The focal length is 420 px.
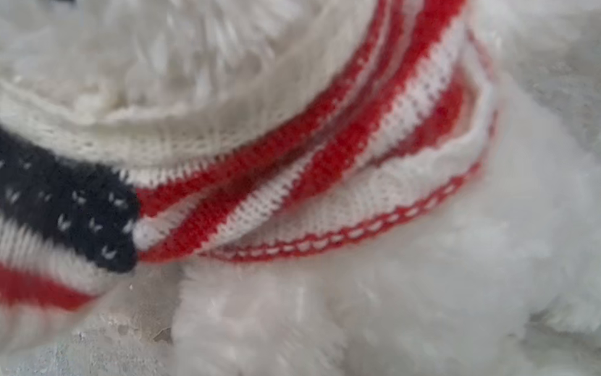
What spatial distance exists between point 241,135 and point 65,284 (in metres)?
0.053

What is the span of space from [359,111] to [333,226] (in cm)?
3.2

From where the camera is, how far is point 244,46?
0.067 m

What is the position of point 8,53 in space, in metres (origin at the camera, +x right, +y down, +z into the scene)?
(-0.053, -0.023, 0.065)

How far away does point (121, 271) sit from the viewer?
94mm

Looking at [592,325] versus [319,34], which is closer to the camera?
[319,34]

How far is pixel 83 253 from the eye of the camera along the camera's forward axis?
0.277 feet

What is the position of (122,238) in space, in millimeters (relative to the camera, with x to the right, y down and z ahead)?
(-40, 11, 86)

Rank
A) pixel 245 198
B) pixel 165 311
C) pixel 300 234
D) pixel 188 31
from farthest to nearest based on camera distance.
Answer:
pixel 165 311 > pixel 300 234 > pixel 245 198 > pixel 188 31

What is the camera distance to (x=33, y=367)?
16.3 cm

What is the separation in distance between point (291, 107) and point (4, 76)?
0.054m

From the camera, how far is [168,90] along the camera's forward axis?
0.066 metres

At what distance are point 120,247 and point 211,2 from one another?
2.10 inches

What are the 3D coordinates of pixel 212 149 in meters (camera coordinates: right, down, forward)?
(-0.017, -0.006, 0.075)

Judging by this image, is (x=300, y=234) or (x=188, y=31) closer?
(x=188, y=31)

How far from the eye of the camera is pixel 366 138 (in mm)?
100

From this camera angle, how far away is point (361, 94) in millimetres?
93

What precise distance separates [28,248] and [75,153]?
0.024 metres

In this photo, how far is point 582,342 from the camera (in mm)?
222

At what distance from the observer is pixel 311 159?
94mm

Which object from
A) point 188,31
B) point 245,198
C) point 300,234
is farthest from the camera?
point 300,234

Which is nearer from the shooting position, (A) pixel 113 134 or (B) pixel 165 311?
(A) pixel 113 134

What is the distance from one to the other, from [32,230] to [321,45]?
0.068m
